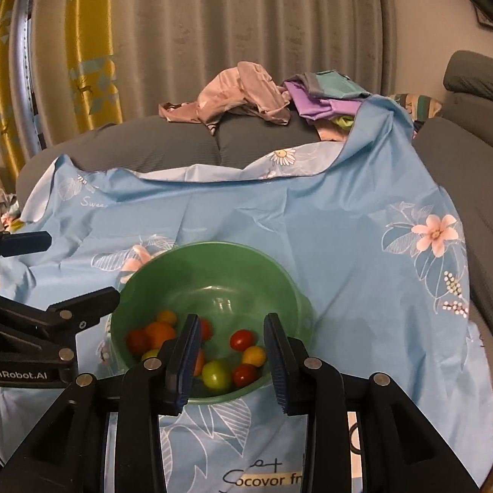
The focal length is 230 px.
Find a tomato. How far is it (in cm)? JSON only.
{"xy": [242, 339], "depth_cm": 26.5}
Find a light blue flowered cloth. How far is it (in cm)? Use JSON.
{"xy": [356, 220], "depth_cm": 48.1}
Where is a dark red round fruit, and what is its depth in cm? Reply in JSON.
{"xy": [209, 334], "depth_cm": 29.3}
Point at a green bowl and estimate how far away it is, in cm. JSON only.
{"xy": [232, 284], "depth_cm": 32.8}
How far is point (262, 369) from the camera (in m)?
0.242
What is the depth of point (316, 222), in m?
0.475
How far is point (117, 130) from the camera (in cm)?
56.7
